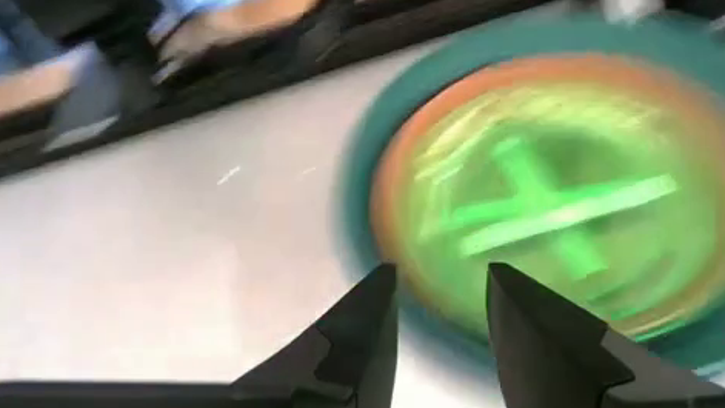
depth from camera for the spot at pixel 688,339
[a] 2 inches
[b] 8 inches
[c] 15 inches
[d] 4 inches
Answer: [b] 8 inches
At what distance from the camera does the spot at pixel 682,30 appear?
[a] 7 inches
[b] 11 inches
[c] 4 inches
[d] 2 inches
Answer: [b] 11 inches
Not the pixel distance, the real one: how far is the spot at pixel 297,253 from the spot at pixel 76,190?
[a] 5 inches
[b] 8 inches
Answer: [b] 8 inches
